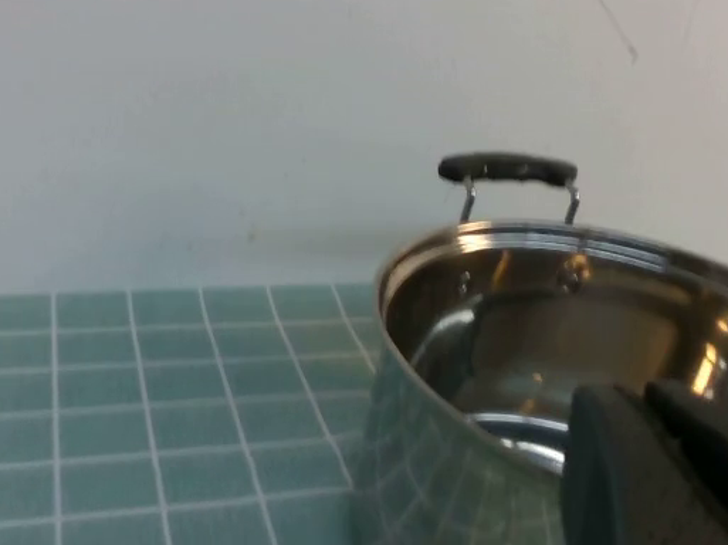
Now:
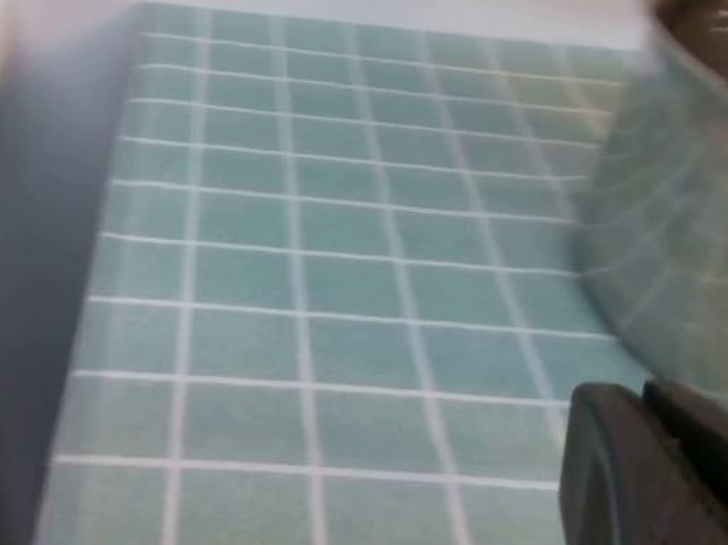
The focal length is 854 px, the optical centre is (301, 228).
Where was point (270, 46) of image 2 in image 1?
[42, 330]
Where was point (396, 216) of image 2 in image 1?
[172, 518]
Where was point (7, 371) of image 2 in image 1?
out of view
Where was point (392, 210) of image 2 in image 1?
[168, 512]
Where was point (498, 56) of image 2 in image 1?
[276, 304]
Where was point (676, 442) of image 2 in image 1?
on the gripper
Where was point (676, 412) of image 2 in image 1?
on the gripper
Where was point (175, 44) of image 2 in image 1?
out of view
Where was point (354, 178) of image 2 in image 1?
[127, 478]
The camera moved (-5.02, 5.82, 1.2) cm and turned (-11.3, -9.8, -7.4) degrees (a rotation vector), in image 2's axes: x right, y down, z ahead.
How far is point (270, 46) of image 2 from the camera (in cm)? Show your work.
In image 1: (42, 330)
Lens distortion: small
Corrected for the turn = (42, 330) rotated by (11.3, 9.8, 7.4) degrees = (195, 137)
Shift in y = 137 - 46 = 91 px
Pixels from centre = 137 - 228 = -91 px
Depth = (focal length · move down - pixels from centre · move ahead) / shift = (854 · 5.82 - (-91) · 1.2) / 91 = (4970.28 - (-109.2)) / 91 = 5079.48 / 91 = 55.8 cm
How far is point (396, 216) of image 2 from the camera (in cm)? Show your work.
In image 1: (172, 518)
Lens distortion: small
Corrected for the turn = (172, 518) rotated by (11.3, 9.8, 7.4) degrees = (298, 329)
Shift in y = 329 - 216 = 113 px
Pixels from centre = 329 - 228 = 101 px
Depth = (focal length · move down - pixels from centre · move ahead) / shift = (854 · 5.82 - 101 · 1.2) / 113 = (4970.28 - 121.2) / 113 = 4849.08 / 113 = 42.9 cm
